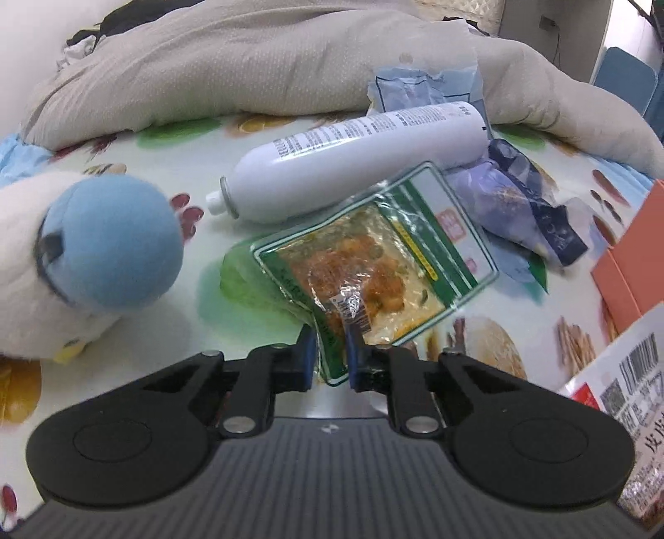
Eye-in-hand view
The nearer to the camera, of the spot at pixel (497,149) and the spot at pixel (119,234), is the spot at pixel (119,234).
Between the spot at pixel (512,183) and the spot at pixel (141,304), the one lying at greater depth is the spot at pixel (512,183).
In this image, the depth of the spot at pixel (350,27) is roughly 32.7 cm.
The distance separating the spot at pixel (497,149) and the spot at pixel (512,183) is roughly 4.5 cm.
